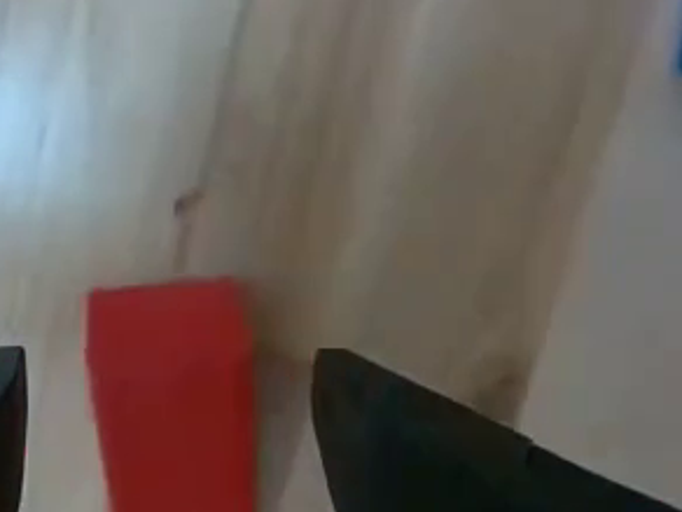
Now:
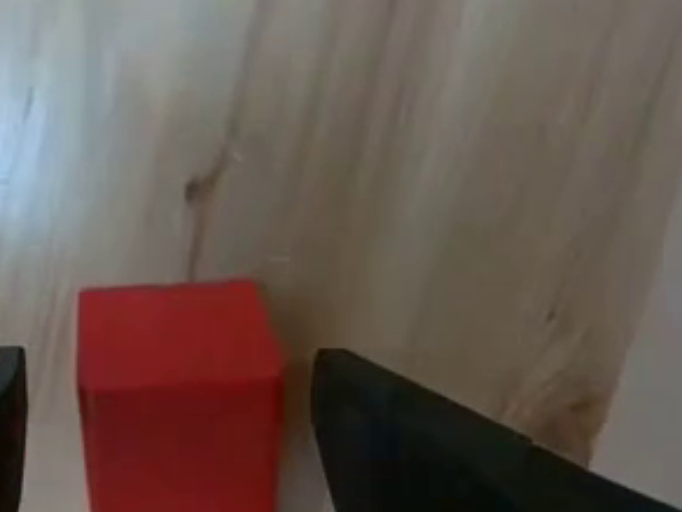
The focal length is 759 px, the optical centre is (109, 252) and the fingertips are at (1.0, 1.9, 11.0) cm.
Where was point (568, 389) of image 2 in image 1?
[496, 366]
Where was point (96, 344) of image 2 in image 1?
[101, 334]
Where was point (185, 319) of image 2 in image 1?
[175, 311]
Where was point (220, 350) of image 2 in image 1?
[202, 337]
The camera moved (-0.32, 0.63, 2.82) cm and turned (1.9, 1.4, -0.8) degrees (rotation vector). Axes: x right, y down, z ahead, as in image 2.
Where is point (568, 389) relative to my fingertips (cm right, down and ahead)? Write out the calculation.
Same point in image 1: (496, 366)
Lens distortion: small
With the camera's turn undone = (496, 366) rotated by (-1.9, -1.4, 0.8) degrees = (473, 396)
Shift in x = 473 - 568 = -95 px
Pixels from centre = 473 - 109 = 364 px
Depth = (focal length × move right - pixels from centre × move ahead) / shift = (759 × (-0.32) - 364 × 2.82) / (-95) = (-242.88 - 1026.48) / (-95) = -1269.36 / (-95) = 13.4 cm
Right of the camera = (x - centre x) × depth / focal length = (568 - 109) × 13.4 / 759 = 8.1 cm
Down from the camera = (y - centre y) × depth / focal length = (389 - 252) × 13.4 / 759 = 2.4 cm
From the fingertips = (right, down, depth) - fingertips = (8.1, 2.4, 13.4) - (1.0, 1.9, 11.0) = (7.1, 0.5, 2.4) cm
Between the fingers? no
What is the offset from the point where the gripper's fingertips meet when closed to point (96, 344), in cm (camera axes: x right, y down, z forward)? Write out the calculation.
Same point in image 1: (101, 334)
Lens distortion: small
With the camera's turn undone = (101, 334) rotated by (-1.9, -1.4, 0.8) degrees = (81, 359)
Shift in x = 81 - 96 = -15 px
Pixels from centre = 81 - 109 = -28 px
Depth = (focal length × move right - pixels from centre × move ahead) / shift = (759 × (-0.32) - (-28) × 2.82) / (-15) = (-242.88 - (-78.96)) / (-15) = -163.92 / (-15) = 10.9 cm
Right of the camera = (x - centre x) × depth / focal length = (96 - 109) × 10.9 / 759 = -0.2 cm
Down from the camera = (y - centre y) × depth / focal length = (344 - 252) × 10.9 / 759 = 1.3 cm
From the fingertips = (right, down, depth) - fingertips = (-0.2, 1.3, 10.9) - (1.0, 1.9, 11.0) = (-1.2, -0.6, -0.1) cm
Between the fingers? yes
